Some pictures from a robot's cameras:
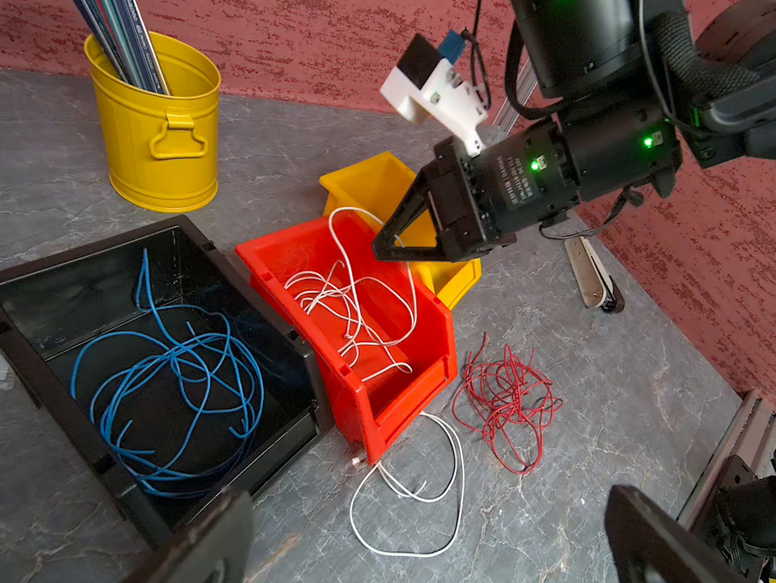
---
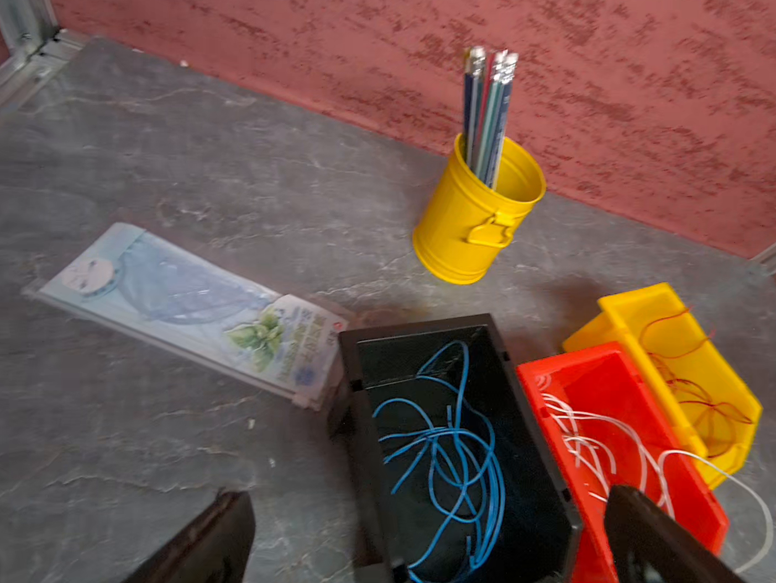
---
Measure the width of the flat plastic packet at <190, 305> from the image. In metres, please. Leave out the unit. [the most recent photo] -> 0.07
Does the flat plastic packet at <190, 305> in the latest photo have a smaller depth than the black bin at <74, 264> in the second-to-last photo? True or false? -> False
